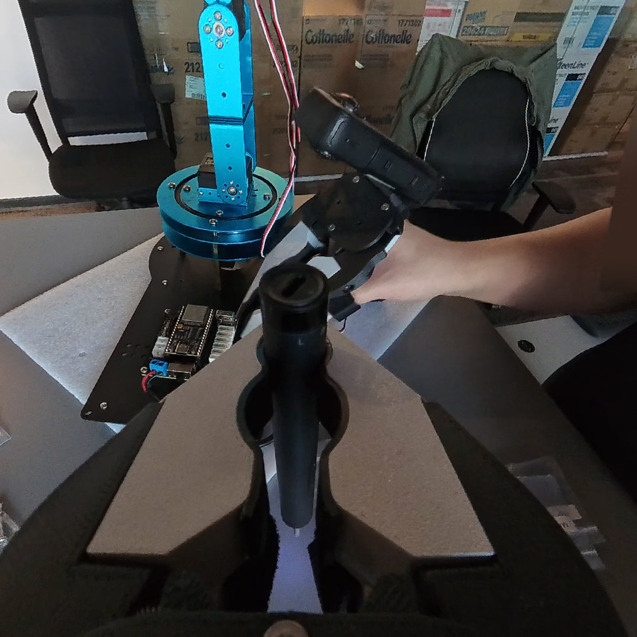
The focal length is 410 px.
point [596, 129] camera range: 3.439 m.
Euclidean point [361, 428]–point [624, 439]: 0.317 m.
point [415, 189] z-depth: 0.306 m.
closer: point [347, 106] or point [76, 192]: Point [347, 106].
